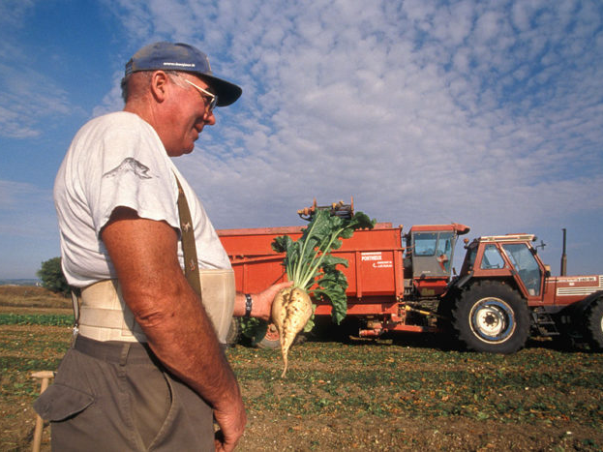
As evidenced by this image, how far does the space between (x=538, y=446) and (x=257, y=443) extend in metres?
2.98

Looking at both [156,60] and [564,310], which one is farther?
[564,310]

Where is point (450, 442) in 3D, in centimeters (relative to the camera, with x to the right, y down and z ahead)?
(162, 235, 422)

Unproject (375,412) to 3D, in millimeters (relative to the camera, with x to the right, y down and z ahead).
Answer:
(969, 2457, 5150)

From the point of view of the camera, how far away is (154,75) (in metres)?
1.52

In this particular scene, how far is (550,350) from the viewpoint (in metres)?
10.0

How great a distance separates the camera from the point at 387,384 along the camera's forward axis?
6536 mm

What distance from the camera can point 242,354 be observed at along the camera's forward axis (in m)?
9.60

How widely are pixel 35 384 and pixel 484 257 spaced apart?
1018 cm

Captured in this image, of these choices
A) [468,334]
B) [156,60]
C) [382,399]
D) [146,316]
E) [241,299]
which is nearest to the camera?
[146,316]

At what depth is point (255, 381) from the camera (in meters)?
6.62

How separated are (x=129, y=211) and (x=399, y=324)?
1065 centimetres

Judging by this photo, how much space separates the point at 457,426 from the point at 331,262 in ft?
8.42

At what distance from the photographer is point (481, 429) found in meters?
4.54

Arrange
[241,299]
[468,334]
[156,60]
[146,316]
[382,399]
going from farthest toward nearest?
[468,334] → [382,399] → [241,299] → [156,60] → [146,316]

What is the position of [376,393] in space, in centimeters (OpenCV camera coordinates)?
(115, 259, 604)

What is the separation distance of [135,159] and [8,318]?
25.1 meters

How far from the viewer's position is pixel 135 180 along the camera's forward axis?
3.88 feet

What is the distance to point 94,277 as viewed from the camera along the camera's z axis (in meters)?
1.36

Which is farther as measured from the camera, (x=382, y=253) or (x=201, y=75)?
(x=382, y=253)

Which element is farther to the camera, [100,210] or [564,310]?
[564,310]

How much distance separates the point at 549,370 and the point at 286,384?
17.2 ft

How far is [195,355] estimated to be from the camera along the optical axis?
1243mm
